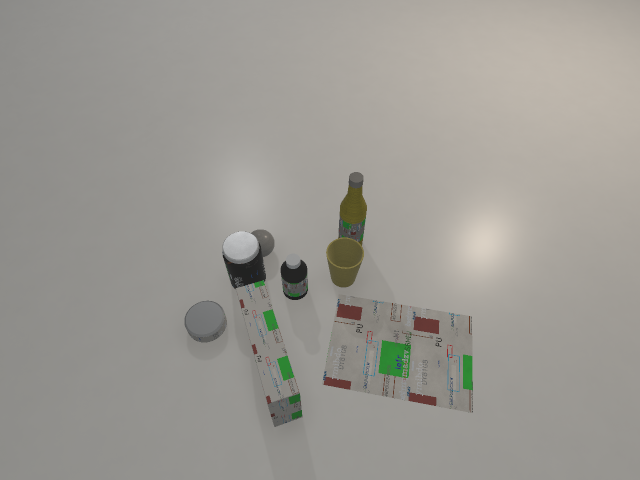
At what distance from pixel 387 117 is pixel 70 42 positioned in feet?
3.91

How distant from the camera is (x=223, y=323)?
3.118 feet

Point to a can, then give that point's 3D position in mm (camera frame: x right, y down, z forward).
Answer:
(205, 321), at (-240, 171, 947)

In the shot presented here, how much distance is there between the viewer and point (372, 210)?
1.17m

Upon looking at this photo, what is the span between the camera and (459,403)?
882 mm

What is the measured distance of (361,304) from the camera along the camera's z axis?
101.1 cm

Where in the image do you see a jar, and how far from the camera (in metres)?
(243, 259), 0.922 metres

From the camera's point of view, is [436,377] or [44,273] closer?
[436,377]

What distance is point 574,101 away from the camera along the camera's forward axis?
1.44 meters

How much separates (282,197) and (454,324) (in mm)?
538

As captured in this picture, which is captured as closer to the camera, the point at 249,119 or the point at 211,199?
the point at 211,199

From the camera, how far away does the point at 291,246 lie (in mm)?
1105

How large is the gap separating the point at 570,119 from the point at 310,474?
4.134ft

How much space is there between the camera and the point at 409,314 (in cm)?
99.6

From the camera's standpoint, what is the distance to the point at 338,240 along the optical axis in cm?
99.7

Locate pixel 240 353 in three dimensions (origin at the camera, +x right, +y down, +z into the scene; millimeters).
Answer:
(-166, 237, 942)

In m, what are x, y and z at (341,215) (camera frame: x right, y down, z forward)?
(0.048, -0.054, 1.002)

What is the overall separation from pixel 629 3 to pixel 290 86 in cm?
145.5

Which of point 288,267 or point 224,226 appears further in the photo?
point 224,226
